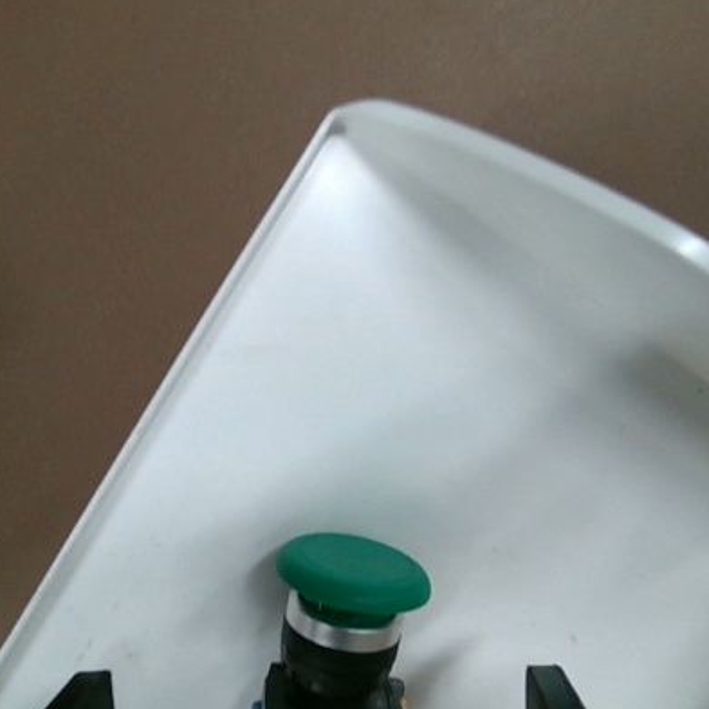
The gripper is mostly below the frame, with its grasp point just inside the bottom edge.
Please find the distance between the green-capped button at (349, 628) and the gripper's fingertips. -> ~1.4cm.
